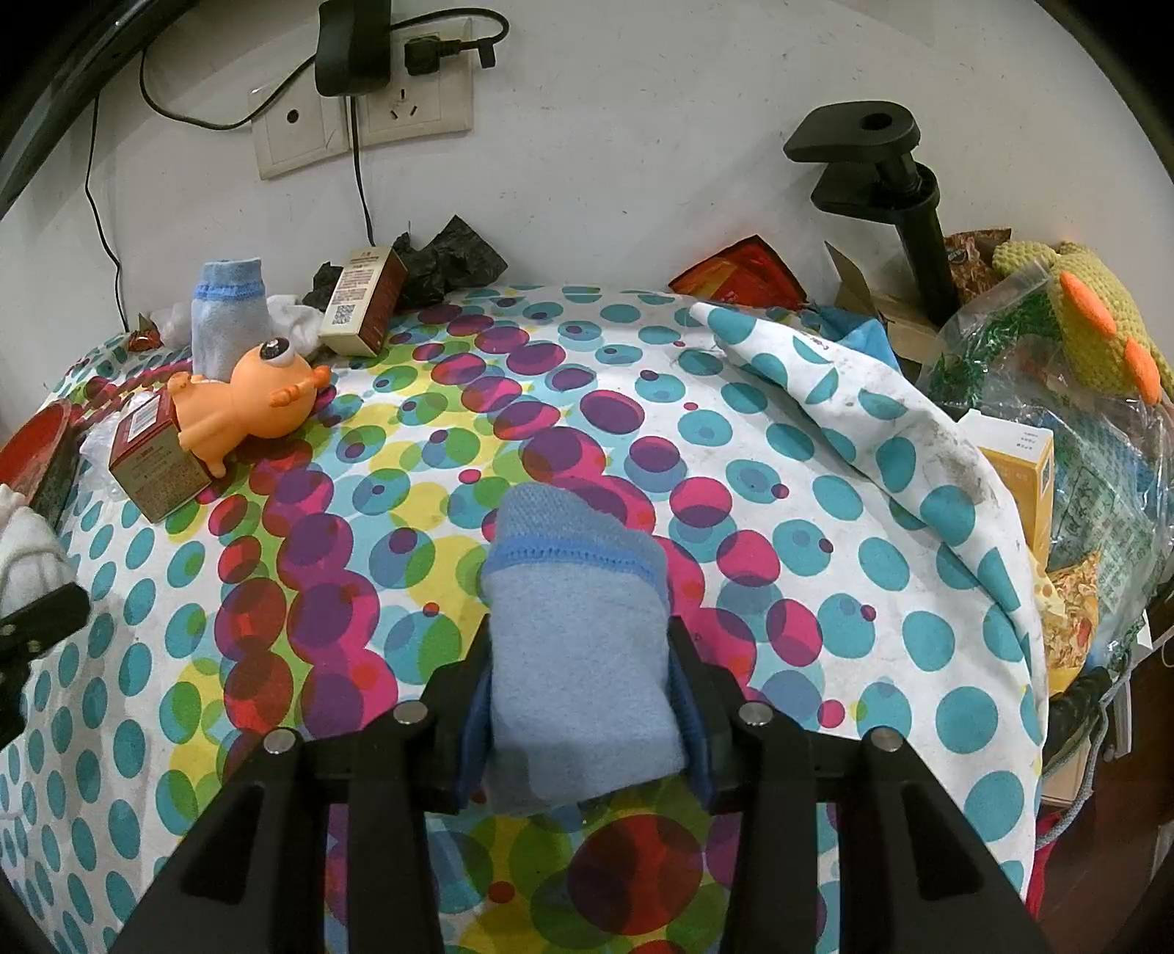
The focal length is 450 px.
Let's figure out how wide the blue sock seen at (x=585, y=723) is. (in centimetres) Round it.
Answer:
4 centimeters.
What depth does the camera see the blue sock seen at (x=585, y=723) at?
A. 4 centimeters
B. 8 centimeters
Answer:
B
